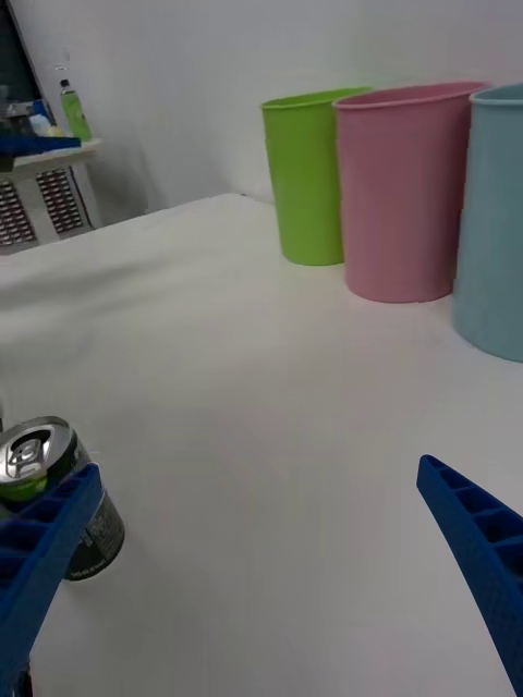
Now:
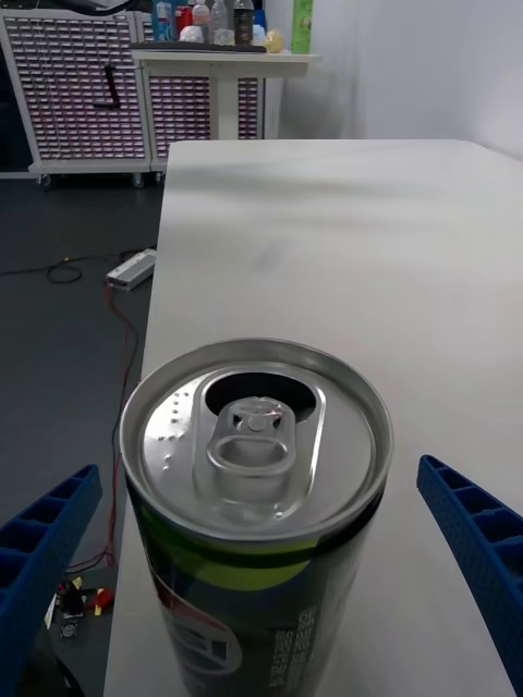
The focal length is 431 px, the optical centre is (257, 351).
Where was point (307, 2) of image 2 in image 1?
[74, 100]
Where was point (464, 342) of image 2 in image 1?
[206, 363]
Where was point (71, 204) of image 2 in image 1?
out of view
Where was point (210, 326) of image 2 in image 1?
[48, 410]
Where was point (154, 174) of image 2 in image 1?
out of view
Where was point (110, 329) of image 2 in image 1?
out of view
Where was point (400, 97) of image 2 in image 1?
[176, 163]
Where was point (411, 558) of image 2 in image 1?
[167, 487]
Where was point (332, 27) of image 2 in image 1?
[106, 111]
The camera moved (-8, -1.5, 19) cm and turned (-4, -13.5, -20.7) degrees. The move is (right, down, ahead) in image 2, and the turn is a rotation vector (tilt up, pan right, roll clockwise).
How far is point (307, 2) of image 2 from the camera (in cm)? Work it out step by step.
In image 1: (74, 100)
Lens distortion: too large to triangulate
Depth by eye ≈ 133.6 cm
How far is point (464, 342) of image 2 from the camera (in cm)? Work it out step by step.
In image 1: (206, 363)
Lens distortion: small
With the camera's turn undone = (206, 363) rotated by (4, 13.5, 20.7) degrees = (310, 333)
Shift in x = 310 - 464 = -154 px
Pixels from centre = 310 - 257 = 53 px
Depth = (focal length × move right - pixels from centre × move ahead) / shift = (431 × (-8) - 53 × 19) / (-154) = (-3448 - 1007) / (-154) = -4455 / (-154) = 28.9 cm
